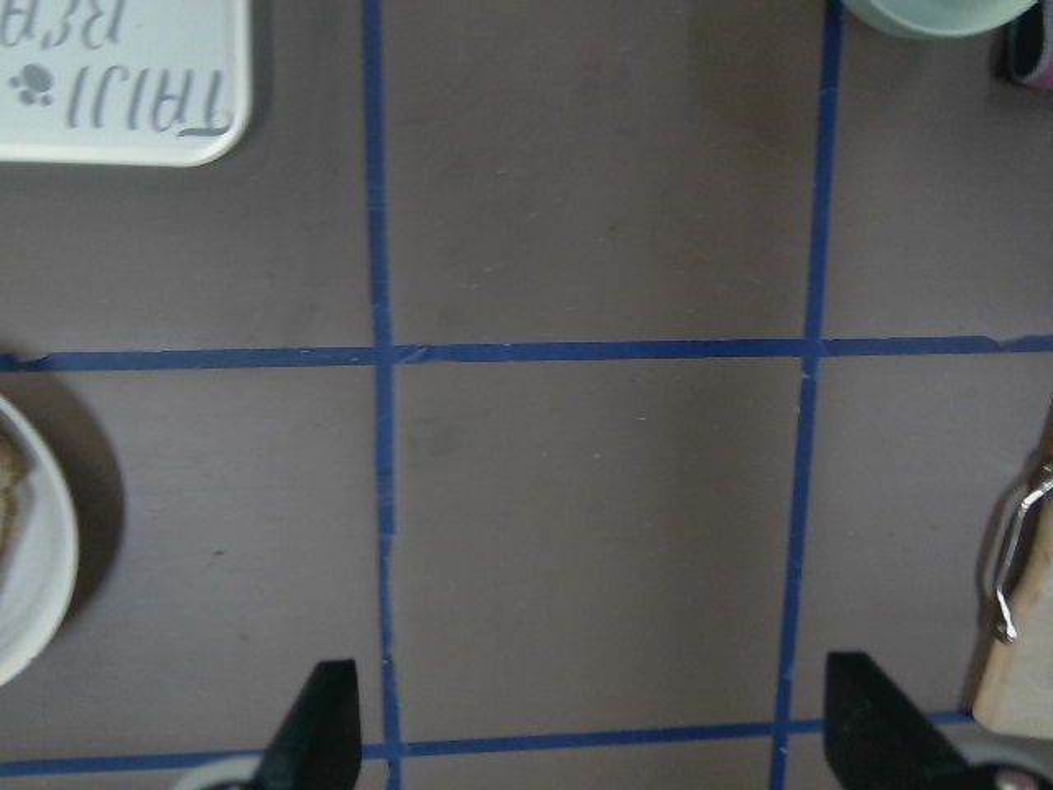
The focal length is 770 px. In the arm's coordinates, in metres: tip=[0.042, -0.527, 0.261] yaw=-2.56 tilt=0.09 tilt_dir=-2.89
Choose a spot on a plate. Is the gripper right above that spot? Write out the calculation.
Plate: at (38, 560)
Where the gripper would land: (513, 433)
Error right in the picture ~ -0.261 m
Error up in the picture ~ -0.060 m
Picture right, in the arm's axes = (cos(yaw), sin(yaw)) = (cos(-2.56), sin(-2.56)) = (-0.836, -0.549)
Picture up, in the arm's axes = (-sin(yaw), cos(yaw)) = (0.549, -0.836)
Move = error right * picture right + error up * picture up = -0.261 * (-0.836, -0.549) + (-0.060) * (0.549, -0.836) = (0.185, 0.193) m
New position = tip + move = (0.042, -0.527) + (0.185, 0.193) = (0.227, -0.334) m
Distance to move = sqrt(0.185**2 + 0.193**2) = 0.267 m
Lined up (within 0.02 m)? 0.267 >= 0.02, so no
